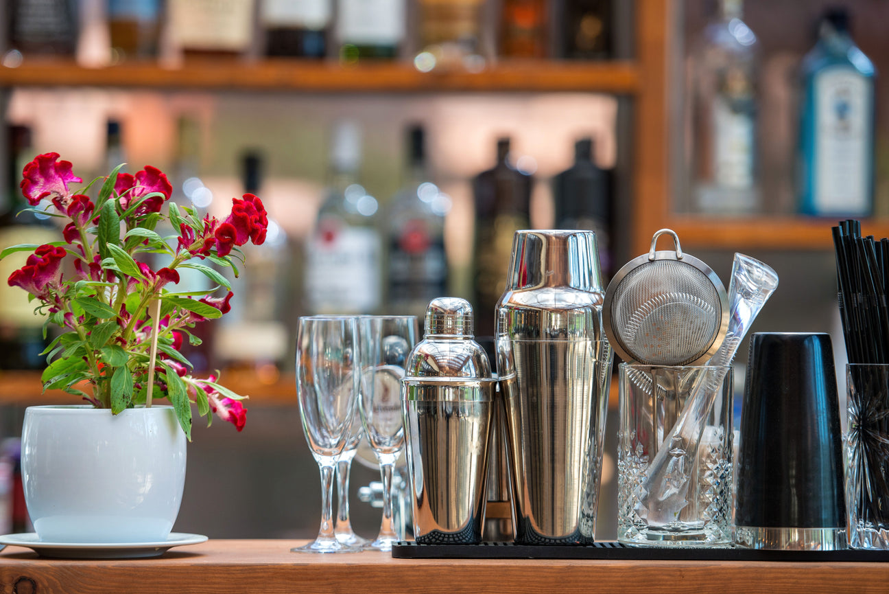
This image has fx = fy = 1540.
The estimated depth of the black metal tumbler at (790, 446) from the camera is 122 cm.
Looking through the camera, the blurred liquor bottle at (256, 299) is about 212 cm away.
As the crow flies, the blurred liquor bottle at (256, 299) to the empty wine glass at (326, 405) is 84 cm.
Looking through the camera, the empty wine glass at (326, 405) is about 129 cm away.
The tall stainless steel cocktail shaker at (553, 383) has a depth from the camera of 123 cm.
